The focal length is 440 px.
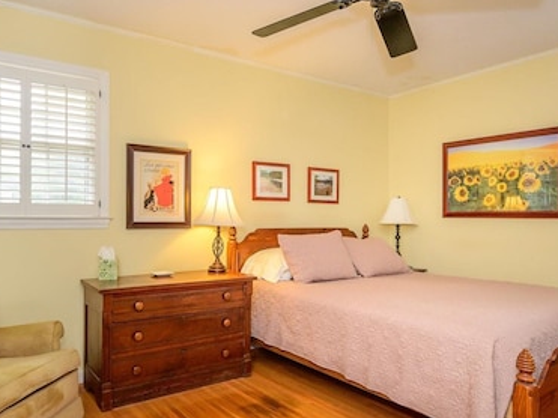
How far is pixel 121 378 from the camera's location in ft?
8.79

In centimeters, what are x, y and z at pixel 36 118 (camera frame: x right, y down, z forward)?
(-165, -62, 291)

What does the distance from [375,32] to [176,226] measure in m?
2.12

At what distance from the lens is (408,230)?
16.4 ft

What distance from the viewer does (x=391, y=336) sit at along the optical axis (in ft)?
8.05

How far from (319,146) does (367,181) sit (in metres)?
0.78

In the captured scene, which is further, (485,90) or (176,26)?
(485,90)

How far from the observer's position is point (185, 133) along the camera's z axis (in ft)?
11.8

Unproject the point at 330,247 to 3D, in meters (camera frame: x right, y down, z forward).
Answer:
(0.42, 0.33, 3.77)

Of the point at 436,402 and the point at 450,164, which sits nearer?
the point at 436,402

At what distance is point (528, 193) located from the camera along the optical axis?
4069 mm

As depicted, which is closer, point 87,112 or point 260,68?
point 87,112

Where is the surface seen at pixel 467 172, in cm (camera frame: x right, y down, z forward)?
(180, -35, 448)

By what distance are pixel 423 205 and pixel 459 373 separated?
9.57ft

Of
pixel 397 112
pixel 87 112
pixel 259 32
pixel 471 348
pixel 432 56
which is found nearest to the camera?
pixel 471 348

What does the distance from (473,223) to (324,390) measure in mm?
2317

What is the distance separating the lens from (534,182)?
13.2 ft

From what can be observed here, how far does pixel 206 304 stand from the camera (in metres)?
3.08

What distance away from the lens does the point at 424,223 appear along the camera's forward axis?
483cm

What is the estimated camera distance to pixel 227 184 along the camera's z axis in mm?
3848

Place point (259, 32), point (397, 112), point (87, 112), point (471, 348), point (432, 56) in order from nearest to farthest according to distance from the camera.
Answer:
point (471, 348), point (259, 32), point (87, 112), point (432, 56), point (397, 112)

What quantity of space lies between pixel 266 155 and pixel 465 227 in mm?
2074

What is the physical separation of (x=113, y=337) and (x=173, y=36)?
228 cm
